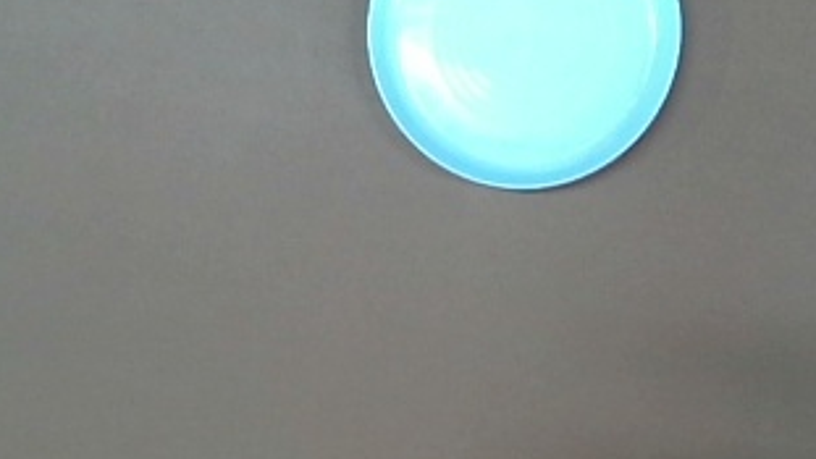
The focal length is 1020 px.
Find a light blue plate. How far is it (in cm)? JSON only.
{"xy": [523, 9], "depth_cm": 60.8}
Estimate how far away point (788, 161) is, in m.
0.62
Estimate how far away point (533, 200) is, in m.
0.63
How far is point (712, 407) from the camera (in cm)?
63.5
